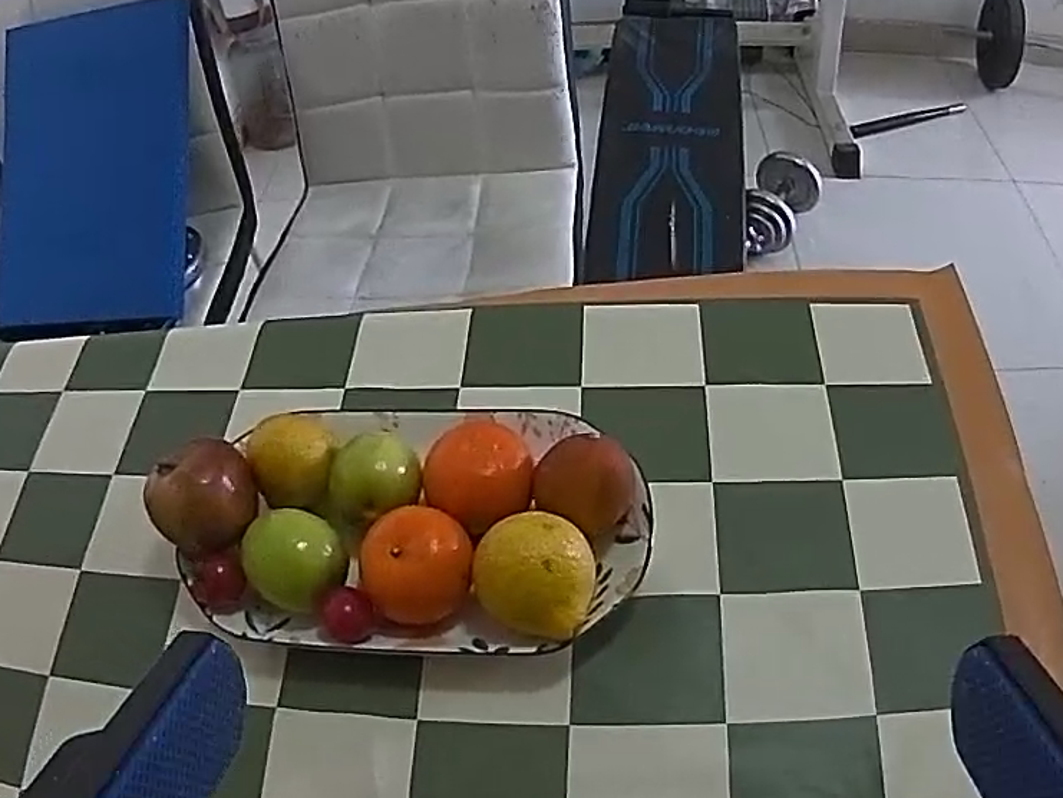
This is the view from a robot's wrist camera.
Prompt: Split the photo with one vertical cut so the dark red fruit at (350,617) and the lemon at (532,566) land in different parts: is the lemon in the left or right part?
Response: right

Prompt: On a mirror-reversed display of this view, which side of the lemon would the dark red fruit at (350,617) show up on, right or left?
Response: right

